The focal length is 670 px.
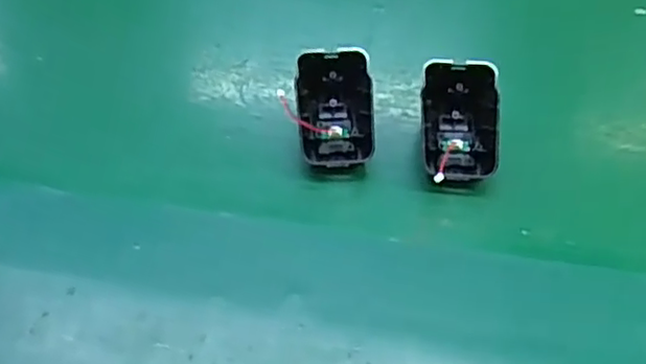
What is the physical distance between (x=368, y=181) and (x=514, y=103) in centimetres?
71.0

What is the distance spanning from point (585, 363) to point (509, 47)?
2.511ft

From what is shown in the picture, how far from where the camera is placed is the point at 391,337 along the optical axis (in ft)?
1.065

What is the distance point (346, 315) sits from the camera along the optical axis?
331 millimetres

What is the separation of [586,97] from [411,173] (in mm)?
713

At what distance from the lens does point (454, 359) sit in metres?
0.322

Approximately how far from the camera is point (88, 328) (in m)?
0.327

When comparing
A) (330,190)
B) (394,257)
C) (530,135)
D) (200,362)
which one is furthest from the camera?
(530,135)

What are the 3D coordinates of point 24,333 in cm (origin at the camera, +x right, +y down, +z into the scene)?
(-14.5, 7.4, 32.5)

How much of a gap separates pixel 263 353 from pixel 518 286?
0.447 feet

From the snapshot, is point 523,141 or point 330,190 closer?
point 330,190

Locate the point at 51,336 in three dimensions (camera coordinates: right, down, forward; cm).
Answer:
(-13.2, 7.5, 32.4)

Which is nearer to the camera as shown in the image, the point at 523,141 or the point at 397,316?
the point at 397,316

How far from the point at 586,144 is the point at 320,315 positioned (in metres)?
0.803

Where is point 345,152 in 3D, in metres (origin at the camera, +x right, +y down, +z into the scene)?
(0.013, -0.018, 0.392)

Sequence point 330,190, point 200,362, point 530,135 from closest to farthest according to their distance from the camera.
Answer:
point 200,362 < point 330,190 < point 530,135

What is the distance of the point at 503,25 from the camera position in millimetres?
1004

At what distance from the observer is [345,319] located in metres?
0.330

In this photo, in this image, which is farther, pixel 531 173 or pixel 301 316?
pixel 531 173

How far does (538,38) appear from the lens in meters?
0.998

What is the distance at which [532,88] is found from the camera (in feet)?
3.351

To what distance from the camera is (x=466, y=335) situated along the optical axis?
32.9cm
